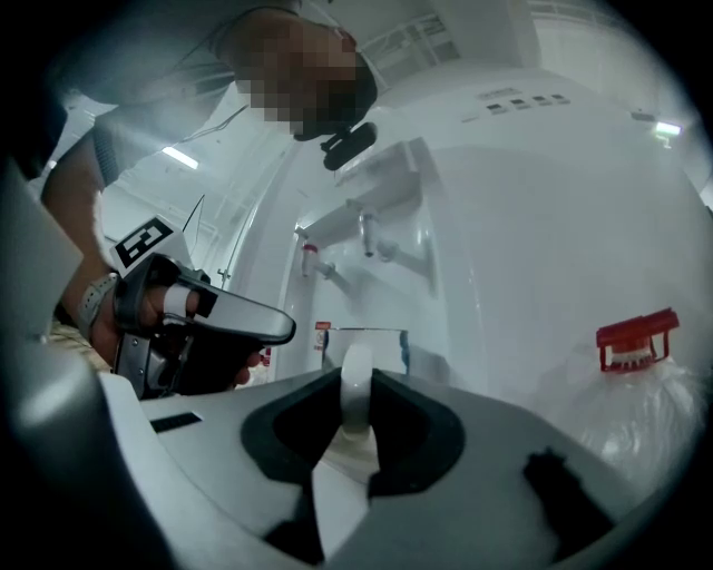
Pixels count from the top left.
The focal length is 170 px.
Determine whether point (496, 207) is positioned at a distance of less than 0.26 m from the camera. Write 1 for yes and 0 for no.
1

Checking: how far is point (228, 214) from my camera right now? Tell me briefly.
Roughly 3.15 m.

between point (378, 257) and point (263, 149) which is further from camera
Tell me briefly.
Point (263, 149) lies farther out.

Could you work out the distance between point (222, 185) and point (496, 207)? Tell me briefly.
I'd say 4.21 m.

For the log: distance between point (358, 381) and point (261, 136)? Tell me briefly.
Straight line: 3.49 m.

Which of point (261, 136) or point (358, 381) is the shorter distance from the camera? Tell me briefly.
Point (358, 381) sits closer.

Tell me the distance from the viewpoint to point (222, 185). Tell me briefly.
That's 2.59 m.

